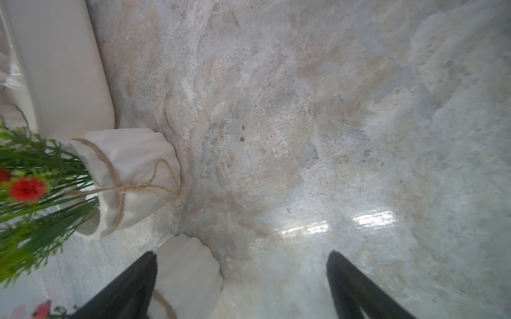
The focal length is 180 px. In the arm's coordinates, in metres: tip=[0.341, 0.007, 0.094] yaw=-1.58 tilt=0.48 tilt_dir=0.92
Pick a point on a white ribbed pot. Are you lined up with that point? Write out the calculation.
White ribbed pot: pixel (134, 147)
Where the gripper would land: (281, 197)
Gap right in the picture: about -0.136 m
Gap up in the picture: about 0.046 m
Picture right, in the arm's axes = (cos(yaw), sin(yaw)) = (cos(-1.58), sin(-1.58)) = (-0.009, -1.000)
Picture up, in the arm's axes = (-sin(yaw), cos(yaw)) = (1.000, -0.009)
Move = gap right * picture right + gap up * picture up = -0.136 * (-0.009, -1.000) + 0.046 * (1.000, -0.009) = (0.047, 0.136) m
Target = tip + move = (0.341, 0.007) + (0.047, 0.136) = (0.388, 0.143) m
Length of the move = sqrt(0.047^2 + 0.136^2) = 0.144 m
Lined up (within 0.02 m)? 0.144 >= 0.02, so no
